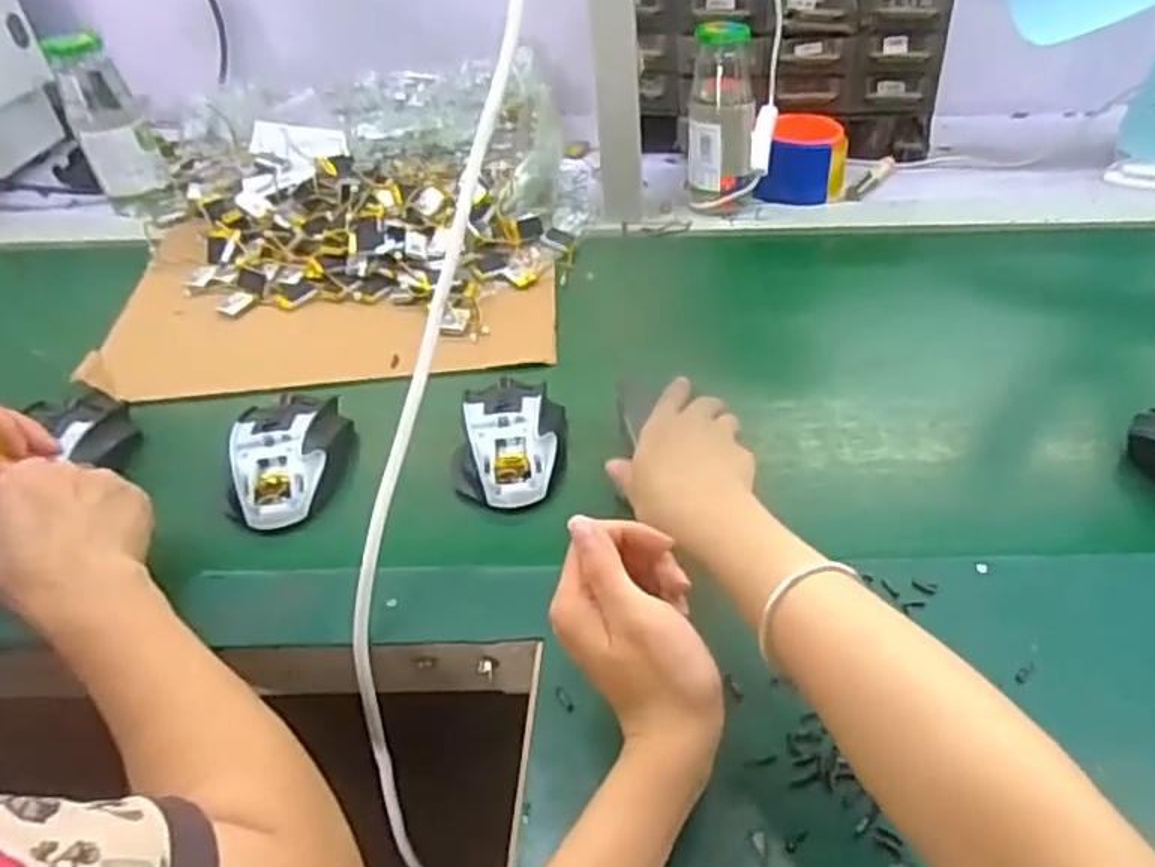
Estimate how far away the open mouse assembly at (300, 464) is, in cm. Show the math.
Endpoints: (291, 393), (291, 530)
Real size: about 9.2 cm
Apparent size = 530 - 393 = 137 px
Focal length: about 860 px
Depth = focal length * real size / apparent size = 860 * 9.2 / 137 = 57.8 cm
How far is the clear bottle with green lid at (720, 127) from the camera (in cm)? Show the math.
Endpoints: (721, 20), (720, 213)
Real size: about 17.6 cm
Apparent size = sqrt((721 - 720)^2 + (213 - 20)^2) = 193 px
Depth = focal length * real size / apparent size = 860 * 17.6 / 193 = 78.4 cm
